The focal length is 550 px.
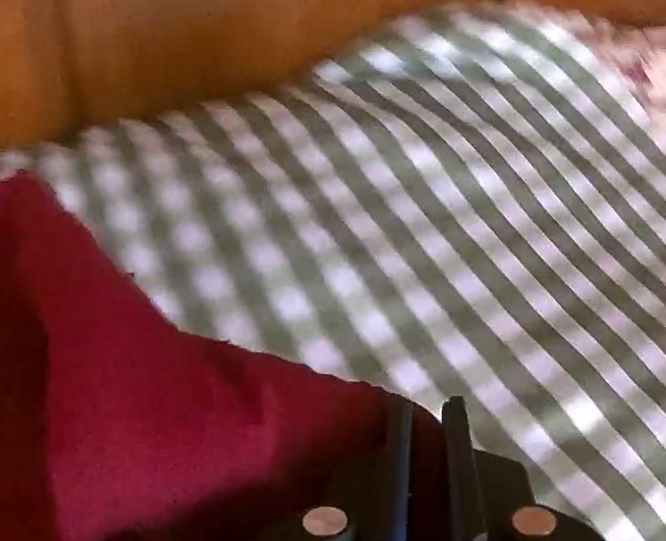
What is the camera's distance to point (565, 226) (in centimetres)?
30.3

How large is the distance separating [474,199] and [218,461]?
250 millimetres

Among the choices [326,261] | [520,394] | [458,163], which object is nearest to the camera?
[520,394]

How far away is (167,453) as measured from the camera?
0.092 meters

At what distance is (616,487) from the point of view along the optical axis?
191 millimetres

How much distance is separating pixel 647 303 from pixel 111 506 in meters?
0.275

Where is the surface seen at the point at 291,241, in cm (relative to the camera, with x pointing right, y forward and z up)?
(-2.1, 27.8, 1.5)

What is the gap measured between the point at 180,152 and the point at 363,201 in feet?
0.368

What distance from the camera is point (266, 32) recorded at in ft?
1.323

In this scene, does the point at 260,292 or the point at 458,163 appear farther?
the point at 458,163

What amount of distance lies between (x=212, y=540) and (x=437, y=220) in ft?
0.768

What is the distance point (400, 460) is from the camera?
0.096 m

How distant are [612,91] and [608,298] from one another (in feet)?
0.594

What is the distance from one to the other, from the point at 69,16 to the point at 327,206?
233 millimetres

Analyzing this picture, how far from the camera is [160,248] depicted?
0.268 metres

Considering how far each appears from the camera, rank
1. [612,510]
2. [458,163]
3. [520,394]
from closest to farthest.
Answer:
1. [612,510]
2. [520,394]
3. [458,163]

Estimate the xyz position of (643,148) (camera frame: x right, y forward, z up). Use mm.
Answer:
(215, 335, 88)

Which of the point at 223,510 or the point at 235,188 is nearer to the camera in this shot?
the point at 223,510

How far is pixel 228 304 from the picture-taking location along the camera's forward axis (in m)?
0.251

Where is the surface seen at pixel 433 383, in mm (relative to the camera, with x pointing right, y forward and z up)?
(43, 232, -49)

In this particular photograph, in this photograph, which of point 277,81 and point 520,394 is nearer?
point 520,394

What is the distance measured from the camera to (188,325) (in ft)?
0.796

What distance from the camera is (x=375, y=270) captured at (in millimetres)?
272
